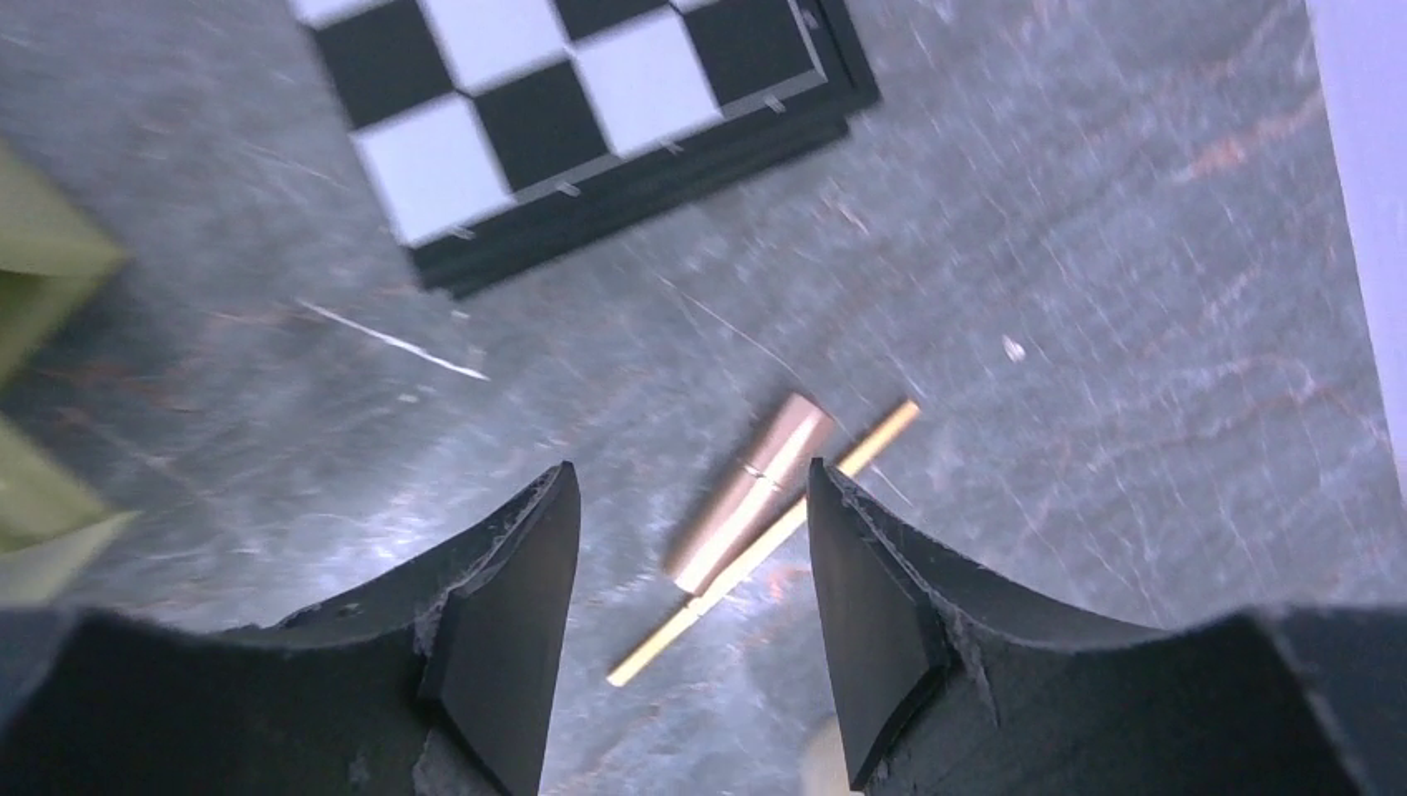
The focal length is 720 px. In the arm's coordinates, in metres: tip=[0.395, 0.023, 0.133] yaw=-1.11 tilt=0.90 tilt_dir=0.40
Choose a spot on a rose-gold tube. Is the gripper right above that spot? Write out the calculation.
Rose-gold tube: at (788, 443)
Where the gripper would land: (671, 447)
Error right in the picture ≈ 0.040 m
Error up in the picture ≈ 0.002 m
Picture right, in the arm's axes = (cos(yaw), sin(yaw)) = (cos(-1.11), sin(-1.11)) = (0.445, -0.896)
Picture up, in the arm's axes = (-sin(yaw), cos(yaw)) = (0.896, 0.445)
Move = error right × picture right + error up × picture up = 0.040 × (0.445, -0.896) + 0.002 × (0.896, 0.445) = (0.020, -0.035) m
Goal = tip + move = (0.395, 0.023) + (0.020, -0.035) = (0.415, -0.012) m
Length of the move = √(0.020² + (-0.035)²) = 0.040 m
Lined up (within 0.02 m)? 0.040 ≥ 0.02, so no
